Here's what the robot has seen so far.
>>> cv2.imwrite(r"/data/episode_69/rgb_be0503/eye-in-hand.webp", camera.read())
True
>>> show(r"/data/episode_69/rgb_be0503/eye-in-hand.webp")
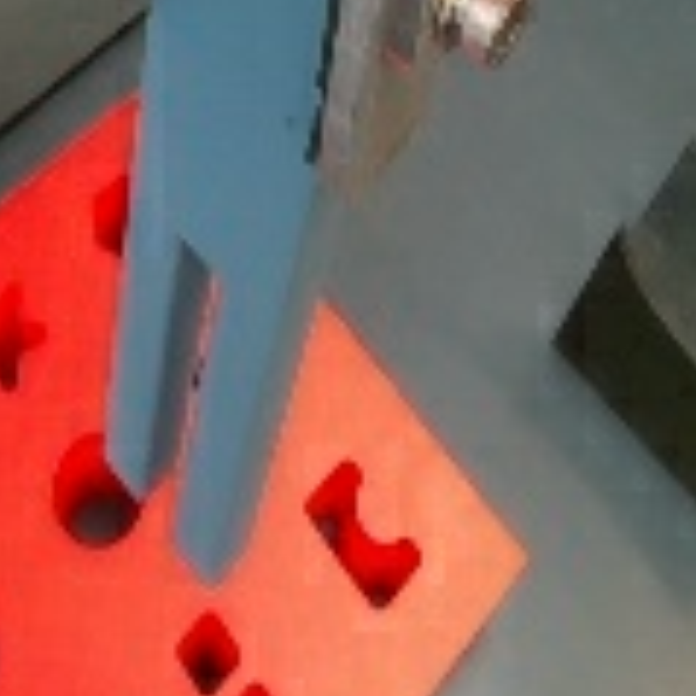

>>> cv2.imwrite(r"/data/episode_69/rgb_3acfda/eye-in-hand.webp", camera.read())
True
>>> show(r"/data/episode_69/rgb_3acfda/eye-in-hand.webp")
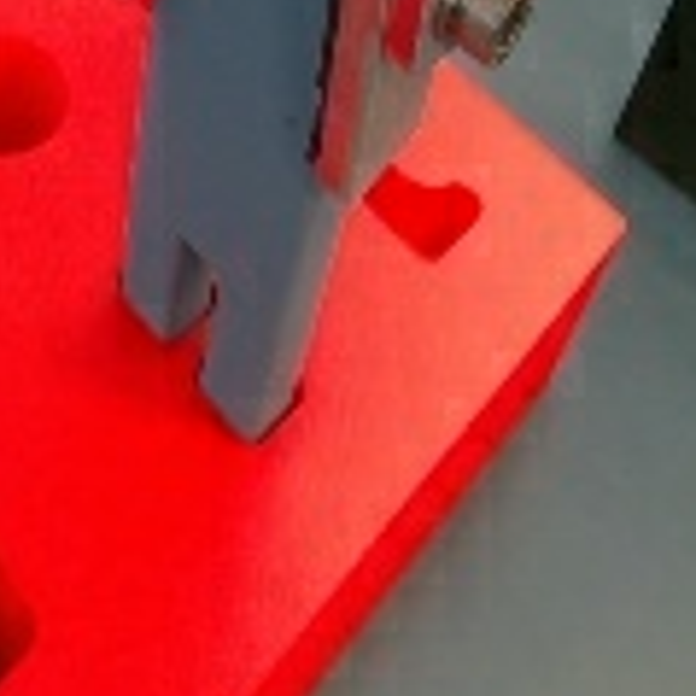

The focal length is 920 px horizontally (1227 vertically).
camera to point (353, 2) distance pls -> 11.2 cm
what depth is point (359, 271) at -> 21.3 cm
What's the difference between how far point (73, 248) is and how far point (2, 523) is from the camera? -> 3.5 cm
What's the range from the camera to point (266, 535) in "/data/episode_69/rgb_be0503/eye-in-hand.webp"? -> 35.1 cm
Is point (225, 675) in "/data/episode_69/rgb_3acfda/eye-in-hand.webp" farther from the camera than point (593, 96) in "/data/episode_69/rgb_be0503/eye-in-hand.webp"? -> no
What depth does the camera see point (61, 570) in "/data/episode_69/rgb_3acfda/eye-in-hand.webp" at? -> 15.8 cm
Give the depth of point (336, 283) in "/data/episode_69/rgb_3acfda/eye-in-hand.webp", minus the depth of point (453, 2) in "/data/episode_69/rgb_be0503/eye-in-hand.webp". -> 9.9 cm
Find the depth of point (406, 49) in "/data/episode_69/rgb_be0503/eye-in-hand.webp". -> 11.4 cm
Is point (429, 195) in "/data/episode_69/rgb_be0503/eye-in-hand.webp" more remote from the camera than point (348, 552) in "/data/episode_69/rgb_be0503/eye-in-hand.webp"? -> yes
